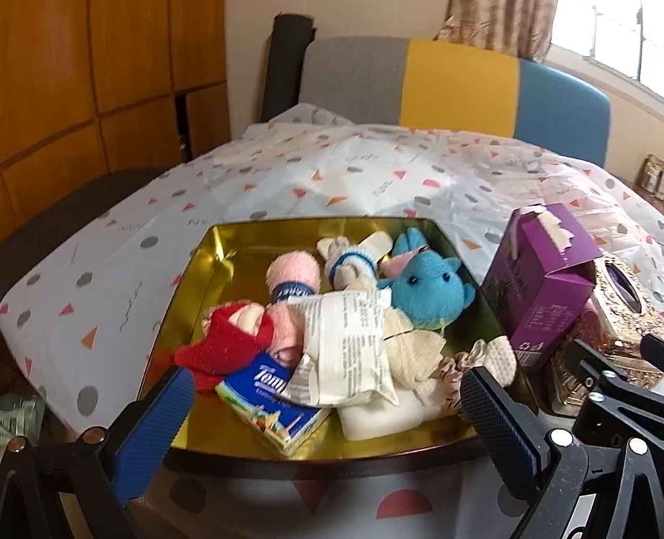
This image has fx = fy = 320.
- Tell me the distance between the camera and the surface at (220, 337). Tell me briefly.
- Depth: 21.5 cm.
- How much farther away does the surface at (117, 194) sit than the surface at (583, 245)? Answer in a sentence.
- I'd say 41.4 cm.
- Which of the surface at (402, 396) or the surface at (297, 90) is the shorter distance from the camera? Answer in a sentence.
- That would be the surface at (402, 396).
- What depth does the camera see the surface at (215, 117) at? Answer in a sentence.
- It's 131.7 cm away.
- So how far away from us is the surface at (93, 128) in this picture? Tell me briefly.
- Around 73.6 cm.
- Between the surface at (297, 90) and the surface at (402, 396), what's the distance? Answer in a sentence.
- My estimate is 118.5 cm.
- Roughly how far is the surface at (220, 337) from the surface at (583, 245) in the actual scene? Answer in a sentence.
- They're about 28.7 cm apart.
